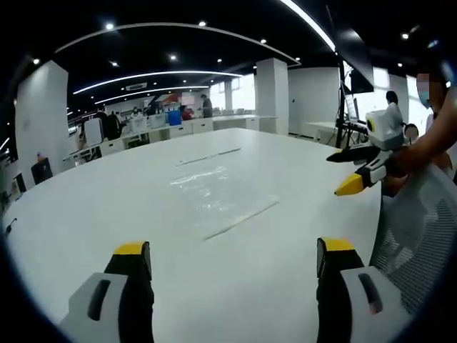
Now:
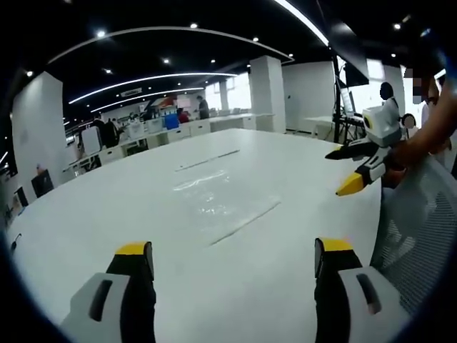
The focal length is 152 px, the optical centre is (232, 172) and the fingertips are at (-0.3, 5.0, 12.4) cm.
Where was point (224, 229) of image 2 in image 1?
[219, 225]
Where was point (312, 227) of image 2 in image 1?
[311, 228]
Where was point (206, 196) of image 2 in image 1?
[204, 191]
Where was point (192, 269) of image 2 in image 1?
[186, 263]
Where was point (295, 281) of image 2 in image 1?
[293, 282]
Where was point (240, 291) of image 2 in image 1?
[233, 289]
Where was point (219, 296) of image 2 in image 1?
[212, 292]
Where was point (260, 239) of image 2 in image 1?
[256, 236]
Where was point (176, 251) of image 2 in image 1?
[171, 246]
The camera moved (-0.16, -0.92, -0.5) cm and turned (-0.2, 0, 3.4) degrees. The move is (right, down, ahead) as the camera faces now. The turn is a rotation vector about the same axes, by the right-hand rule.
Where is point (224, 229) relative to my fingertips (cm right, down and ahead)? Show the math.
Same point in image 1: (219, 225)
Lens distortion: small
Without the rotation = (219, 225) rotated by (0.2, 0, -3.4) degrees = (222, 225)
Parallax in y = 225 - 229 = -4 px, too small to triangulate
Depth ≈ 25.3 cm
Right of the camera ≈ -1.5 cm
Down from the camera ≈ 10.0 cm
Offset = (right, down, depth) - fingertips = (-1.5, 10.0, 25.3) - (-0.3, 5.0, 12.4) = (-1.2, 5.0, 12.9) cm
Would the fingertips close on that exact spot? no
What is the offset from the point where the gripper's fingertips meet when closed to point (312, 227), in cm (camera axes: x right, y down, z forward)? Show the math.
Same point in image 1: (311, 228)
Lens distortion: too large to triangulate
Depth ≈ 22.5 cm
Right of the camera ≈ 13.8 cm
Down from the camera ≈ 9.5 cm
Offset = (right, down, depth) - fingertips = (13.8, 9.5, 22.5) - (-0.3, 5.0, 12.4) = (14.1, 4.5, 10.1) cm
Would the fingertips close on that exact spot? no
